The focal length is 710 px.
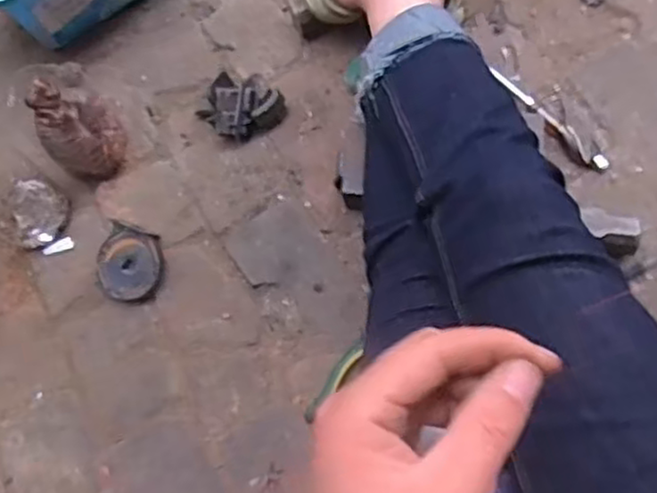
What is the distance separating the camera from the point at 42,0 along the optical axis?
881mm

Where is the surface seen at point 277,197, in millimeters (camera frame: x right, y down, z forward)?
(-64, -62, 881)

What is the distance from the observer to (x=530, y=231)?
524 mm

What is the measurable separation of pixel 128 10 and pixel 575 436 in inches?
32.31

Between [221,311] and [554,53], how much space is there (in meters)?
0.517

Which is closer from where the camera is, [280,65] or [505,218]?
[505,218]

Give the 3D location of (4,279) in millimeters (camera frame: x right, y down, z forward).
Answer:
(-412, 42, 895)

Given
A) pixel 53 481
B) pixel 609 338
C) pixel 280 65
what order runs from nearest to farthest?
pixel 609 338
pixel 53 481
pixel 280 65

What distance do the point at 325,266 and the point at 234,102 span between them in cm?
23.2

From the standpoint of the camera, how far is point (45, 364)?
0.872 meters

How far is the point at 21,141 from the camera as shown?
0.878 metres

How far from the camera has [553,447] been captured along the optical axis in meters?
0.481

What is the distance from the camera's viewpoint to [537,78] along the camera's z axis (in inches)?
34.51

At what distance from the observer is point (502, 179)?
53.9cm

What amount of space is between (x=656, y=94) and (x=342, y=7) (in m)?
0.384

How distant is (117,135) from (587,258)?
60.3 cm

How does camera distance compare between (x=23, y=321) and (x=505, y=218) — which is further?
(x=23, y=321)

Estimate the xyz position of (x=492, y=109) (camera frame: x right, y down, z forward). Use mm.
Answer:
(140, -118, 610)

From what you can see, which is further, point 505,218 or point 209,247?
point 209,247

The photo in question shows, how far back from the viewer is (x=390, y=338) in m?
0.627

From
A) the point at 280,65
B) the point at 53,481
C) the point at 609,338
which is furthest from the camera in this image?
the point at 280,65

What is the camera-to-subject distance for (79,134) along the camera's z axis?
2.813 feet

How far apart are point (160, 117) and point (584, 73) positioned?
540mm
